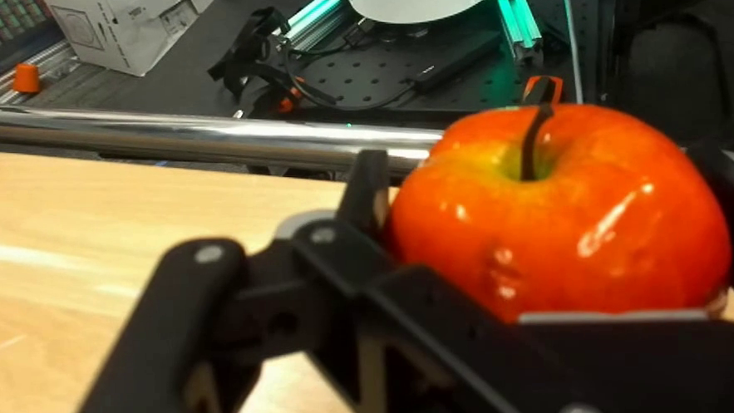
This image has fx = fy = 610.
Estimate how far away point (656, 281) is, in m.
0.117
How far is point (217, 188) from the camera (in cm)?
29.9
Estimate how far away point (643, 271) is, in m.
0.117
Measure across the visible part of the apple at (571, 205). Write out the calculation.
True size ≈ 7.1 cm
Edges: (390, 218), (714, 196)
Apparent size = √((714 - 390)² + (218 - 196)²) = 325 px
